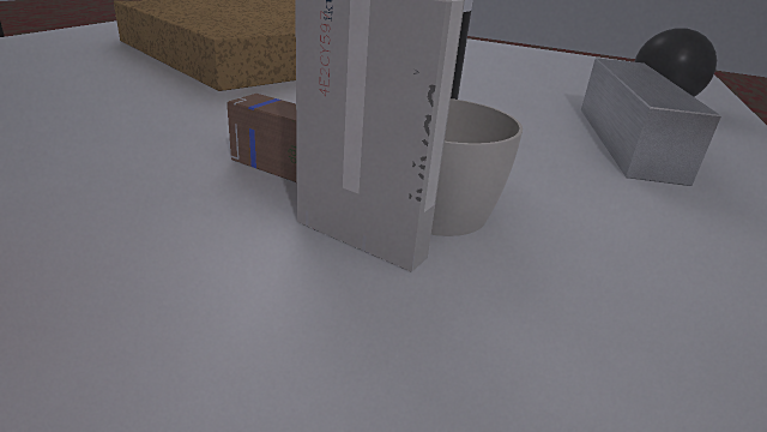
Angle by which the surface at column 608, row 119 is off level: 90°
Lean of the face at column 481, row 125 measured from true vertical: 4°
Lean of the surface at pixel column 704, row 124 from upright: 0°
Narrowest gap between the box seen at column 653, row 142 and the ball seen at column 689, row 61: 0.047 m
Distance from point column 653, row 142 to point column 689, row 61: 0.199 m
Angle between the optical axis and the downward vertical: 61°
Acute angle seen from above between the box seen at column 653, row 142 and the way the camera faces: 6°
